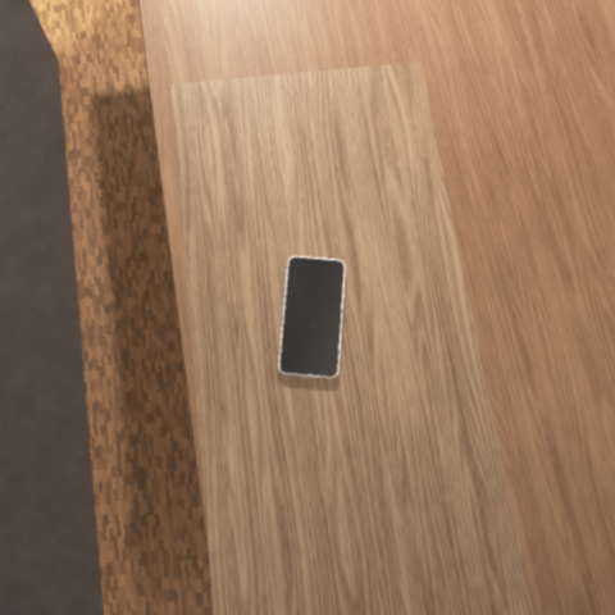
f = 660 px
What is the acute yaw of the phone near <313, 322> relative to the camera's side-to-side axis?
~86°.
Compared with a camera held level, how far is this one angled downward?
~73°.
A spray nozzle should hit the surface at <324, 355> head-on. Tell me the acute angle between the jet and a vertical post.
~0°.
